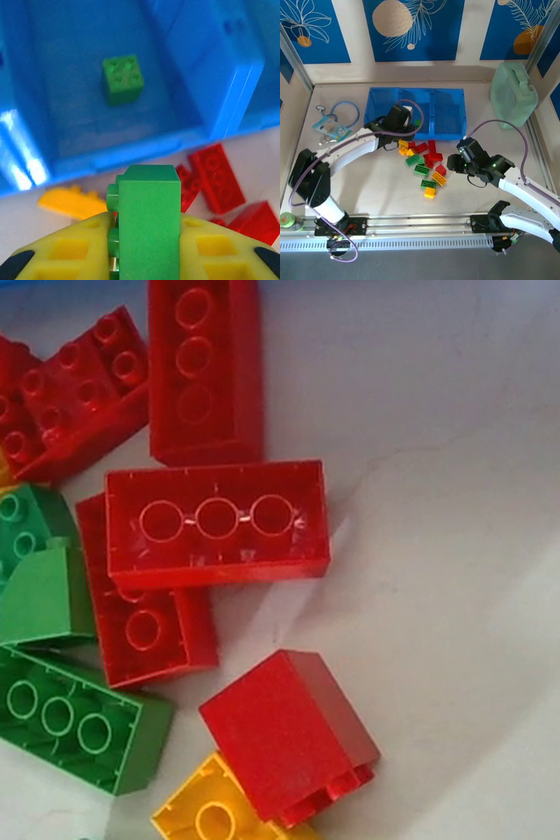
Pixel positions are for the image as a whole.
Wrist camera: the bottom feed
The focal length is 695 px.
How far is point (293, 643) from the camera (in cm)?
22.5
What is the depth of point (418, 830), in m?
0.207
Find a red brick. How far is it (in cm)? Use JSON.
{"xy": [287, 734], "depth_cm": 19.1}
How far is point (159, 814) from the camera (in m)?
0.212
